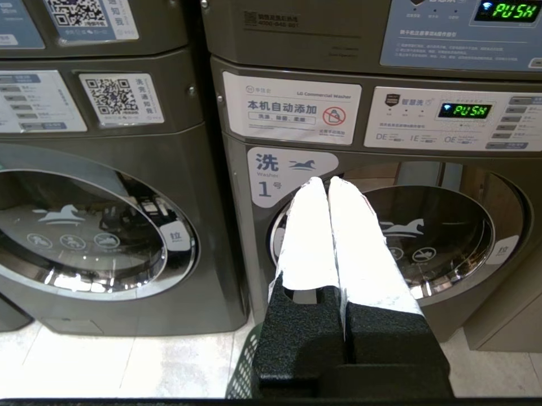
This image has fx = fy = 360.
<question>If you stretched a string from the spot at (80, 243) straight to the washer at pixel (414, 236), how long would it be (cm)?</question>
<answer>73.3 cm or so.</answer>
<question>If you stretched a string from the spot at (97, 279) straight to the spot at (261, 128), how long would it be (cm)?</question>
<answer>66.8 cm or so.</answer>
<question>If you stretched a string from the spot at (226, 358) straight to the spot at (65, 162), how long would it be (cm)?</question>
<answer>82.0 cm or so.</answer>
<question>If you stretched a string from the spot at (242, 232) straight to the spot at (502, 25), how long would it be (cm)?</question>
<answer>58.8 cm or so.</answer>
<question>Find the depth of the washer at pixel (414, 236). [cm]</question>
<answer>74.9 cm or so.</answer>
<question>Which is nearer in depth, the spot at (80, 243) or the spot at (502, 25)?</question>
<answer>The nearer one is the spot at (502, 25).</answer>
